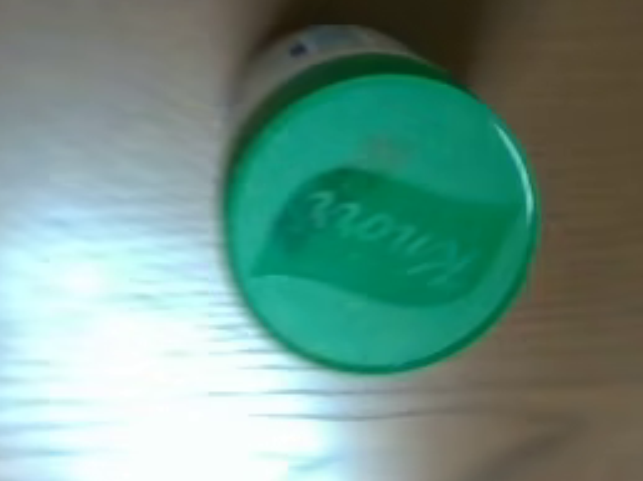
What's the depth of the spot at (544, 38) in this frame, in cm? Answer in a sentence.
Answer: The z-distance from the camera to the spot at (544, 38) is 24 cm.
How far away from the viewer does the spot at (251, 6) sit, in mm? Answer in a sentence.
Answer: From where the picture was taken, the spot at (251, 6) is about 225 mm away.
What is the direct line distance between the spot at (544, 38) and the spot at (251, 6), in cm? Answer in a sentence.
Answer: In the real scene, the spot at (544, 38) and the spot at (251, 6) are separated by 9 cm, point to point.
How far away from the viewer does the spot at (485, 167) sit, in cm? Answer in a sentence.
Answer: The spot at (485, 167) lies at roughly 16 cm from the camera.
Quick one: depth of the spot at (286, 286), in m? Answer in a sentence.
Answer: The estimated depth of the spot at (286, 286) from the camera is 0.16 m.
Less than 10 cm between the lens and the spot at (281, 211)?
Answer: No.
